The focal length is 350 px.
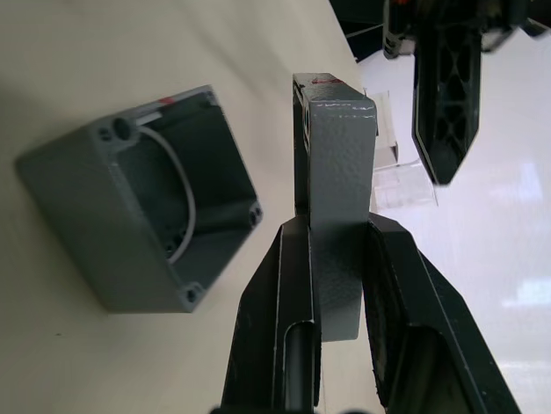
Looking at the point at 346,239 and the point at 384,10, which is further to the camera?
the point at 384,10

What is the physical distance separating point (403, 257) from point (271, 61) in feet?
0.995

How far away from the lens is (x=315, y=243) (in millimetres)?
89

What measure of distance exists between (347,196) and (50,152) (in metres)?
0.091

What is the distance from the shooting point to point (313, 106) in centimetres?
7.7

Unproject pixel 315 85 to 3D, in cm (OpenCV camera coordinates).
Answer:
(1.1, -3.4, 9.5)

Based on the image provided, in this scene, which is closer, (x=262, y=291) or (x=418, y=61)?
(x=262, y=291)

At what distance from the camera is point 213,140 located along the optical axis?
0.565 ft

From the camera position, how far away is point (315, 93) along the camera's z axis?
8.4 cm

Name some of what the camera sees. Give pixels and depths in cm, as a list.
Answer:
- box (145, 220): 11.2 cm

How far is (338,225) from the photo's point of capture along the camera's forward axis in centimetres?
8.7

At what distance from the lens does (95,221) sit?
0.113 m

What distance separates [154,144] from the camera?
16.8 cm

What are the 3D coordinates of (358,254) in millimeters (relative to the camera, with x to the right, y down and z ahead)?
(22, 12, 90)

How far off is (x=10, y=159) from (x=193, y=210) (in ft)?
0.292

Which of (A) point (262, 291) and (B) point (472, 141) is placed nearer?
(A) point (262, 291)

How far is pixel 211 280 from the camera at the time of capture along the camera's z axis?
0.141m

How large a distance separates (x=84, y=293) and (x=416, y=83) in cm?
17.0
